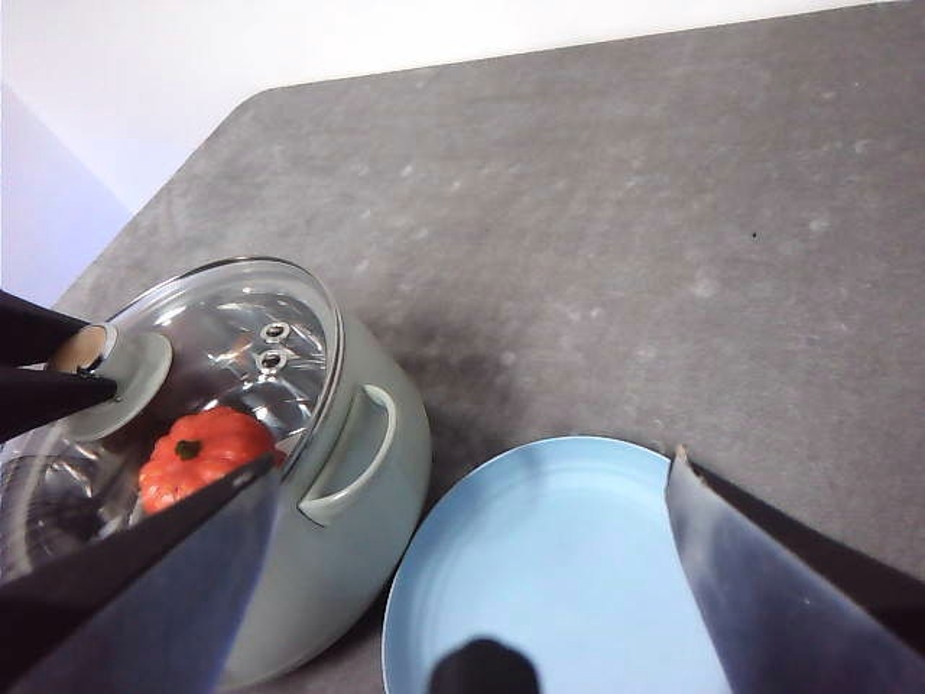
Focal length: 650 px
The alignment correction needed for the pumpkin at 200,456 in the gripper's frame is 0.16 meters to the left and 0.13 meters down.
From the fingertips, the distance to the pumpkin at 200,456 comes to 0.30 meters.
